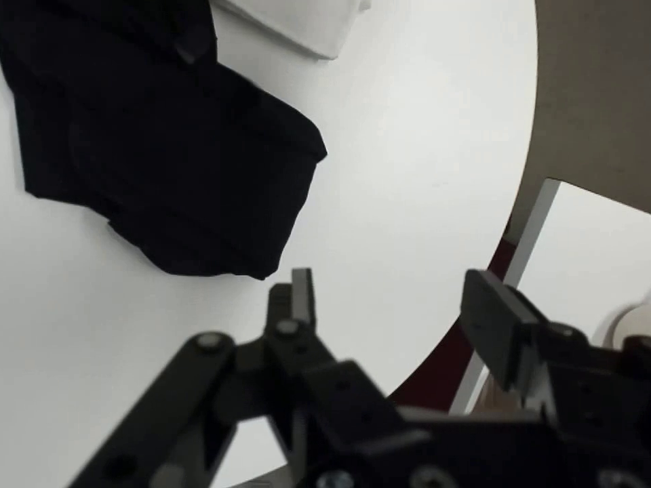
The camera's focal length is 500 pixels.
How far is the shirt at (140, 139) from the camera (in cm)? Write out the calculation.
True span ≈ 28.6 cm
Edges: (19, 139), (322, 139)
Span in pixels = 322 - 19 = 303 px
Depth = focal length · true span / span in pixels = 500 · 28.6 / 303 = 47.2 cm
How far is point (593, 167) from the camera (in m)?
1.726
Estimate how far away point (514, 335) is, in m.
0.137
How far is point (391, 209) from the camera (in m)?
0.591
